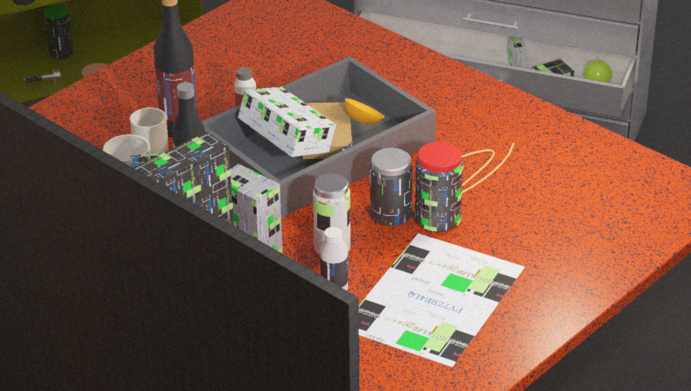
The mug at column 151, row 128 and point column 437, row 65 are 0.66 m apart.
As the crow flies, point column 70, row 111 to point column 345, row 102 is 0.57 m.
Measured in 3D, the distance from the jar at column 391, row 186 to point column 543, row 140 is 0.42 m.
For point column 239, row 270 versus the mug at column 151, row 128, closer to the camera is point column 239, row 270.
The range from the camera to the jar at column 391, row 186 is 3.16 m.
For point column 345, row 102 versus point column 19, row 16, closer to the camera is point column 345, row 102.
